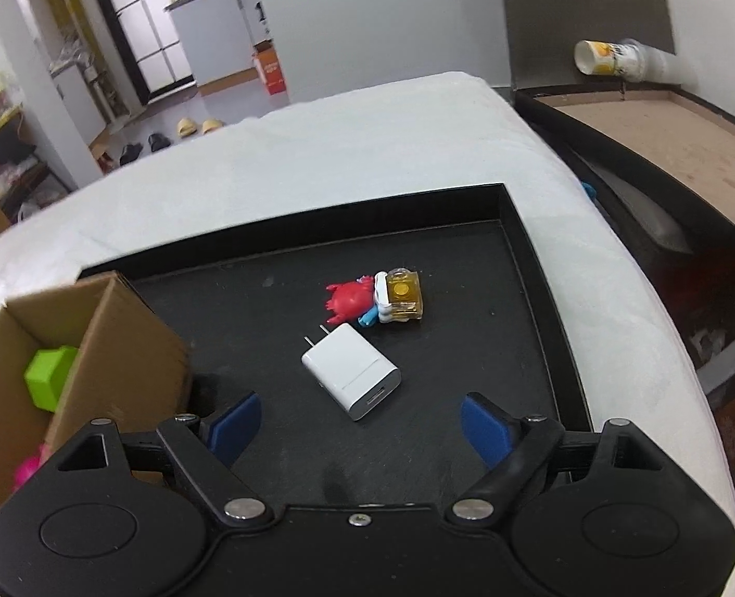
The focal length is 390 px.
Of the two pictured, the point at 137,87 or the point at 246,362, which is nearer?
the point at 246,362

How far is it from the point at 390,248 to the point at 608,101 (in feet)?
1.61

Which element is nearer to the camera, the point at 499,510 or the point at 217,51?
the point at 499,510

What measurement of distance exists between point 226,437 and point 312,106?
21.09 inches

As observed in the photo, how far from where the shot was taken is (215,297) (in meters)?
0.30

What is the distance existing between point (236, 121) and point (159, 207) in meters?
1.62

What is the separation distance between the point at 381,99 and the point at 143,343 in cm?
44.9

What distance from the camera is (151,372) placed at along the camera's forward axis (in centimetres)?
19.5

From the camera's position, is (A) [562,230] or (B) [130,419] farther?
(A) [562,230]

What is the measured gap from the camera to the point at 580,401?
165 mm

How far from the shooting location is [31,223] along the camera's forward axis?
57.1cm

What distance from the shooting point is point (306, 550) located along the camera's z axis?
0.155 ft

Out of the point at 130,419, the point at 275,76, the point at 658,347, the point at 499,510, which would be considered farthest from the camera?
the point at 275,76

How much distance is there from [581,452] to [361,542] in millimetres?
61

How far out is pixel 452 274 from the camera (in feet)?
0.88

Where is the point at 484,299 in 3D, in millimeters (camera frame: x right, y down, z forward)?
(77, 0, 248)

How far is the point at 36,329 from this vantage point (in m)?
0.21

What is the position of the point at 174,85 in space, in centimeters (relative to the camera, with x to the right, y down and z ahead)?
(-160.6, -179.4, 260.8)

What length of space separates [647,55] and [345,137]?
565mm

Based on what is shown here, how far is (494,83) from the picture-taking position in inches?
54.56

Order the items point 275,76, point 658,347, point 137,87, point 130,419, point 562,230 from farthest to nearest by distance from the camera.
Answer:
point 137,87 → point 275,76 → point 562,230 → point 658,347 → point 130,419

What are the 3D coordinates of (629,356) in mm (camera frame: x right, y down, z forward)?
(159, 35, 195)

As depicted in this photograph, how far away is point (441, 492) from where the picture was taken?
17.9 cm
